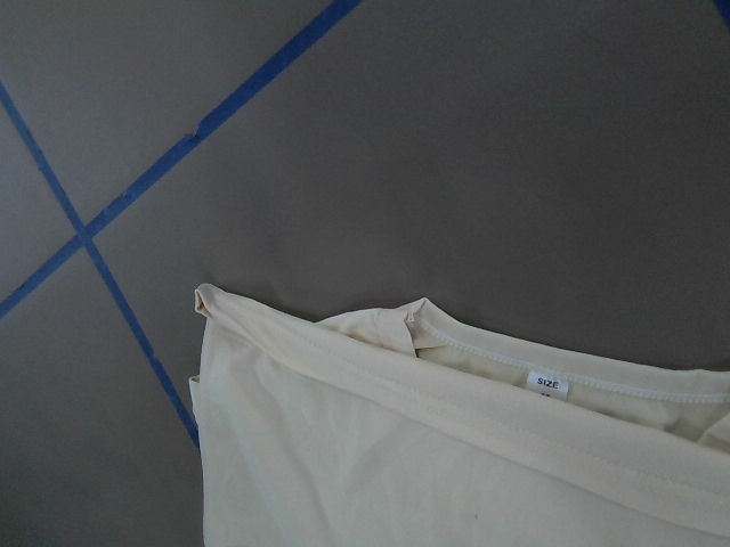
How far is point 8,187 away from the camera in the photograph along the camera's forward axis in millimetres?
403

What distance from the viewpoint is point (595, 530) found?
0.276m

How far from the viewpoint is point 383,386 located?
0.302m

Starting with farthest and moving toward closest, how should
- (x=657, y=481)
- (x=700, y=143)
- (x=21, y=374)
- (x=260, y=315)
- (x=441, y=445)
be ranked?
(x=21, y=374)
(x=260, y=315)
(x=441, y=445)
(x=657, y=481)
(x=700, y=143)

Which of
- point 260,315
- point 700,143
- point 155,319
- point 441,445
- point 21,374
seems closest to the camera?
point 700,143

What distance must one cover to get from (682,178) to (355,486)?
0.812 feet

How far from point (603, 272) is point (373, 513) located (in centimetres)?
20.1

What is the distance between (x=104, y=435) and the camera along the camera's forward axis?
424 mm

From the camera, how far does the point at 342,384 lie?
31.5 centimetres

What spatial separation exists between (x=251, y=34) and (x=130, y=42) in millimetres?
89

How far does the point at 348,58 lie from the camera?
0.279m

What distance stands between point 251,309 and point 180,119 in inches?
4.92

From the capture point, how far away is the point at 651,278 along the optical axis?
0.245m

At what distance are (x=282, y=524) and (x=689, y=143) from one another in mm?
323

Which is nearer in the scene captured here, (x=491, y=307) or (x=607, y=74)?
(x=607, y=74)

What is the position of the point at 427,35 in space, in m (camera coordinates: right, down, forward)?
(0.030, -0.117, 0.262)

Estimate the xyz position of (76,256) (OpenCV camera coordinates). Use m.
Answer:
(-0.214, -0.011, 0.390)

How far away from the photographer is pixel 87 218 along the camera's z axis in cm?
37.7

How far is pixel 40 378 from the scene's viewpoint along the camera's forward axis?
441 millimetres

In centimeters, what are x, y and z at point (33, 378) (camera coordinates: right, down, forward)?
(-28.2, 9.1, 44.5)

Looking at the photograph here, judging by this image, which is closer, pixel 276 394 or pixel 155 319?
pixel 276 394

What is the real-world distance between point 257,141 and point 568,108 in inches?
6.68
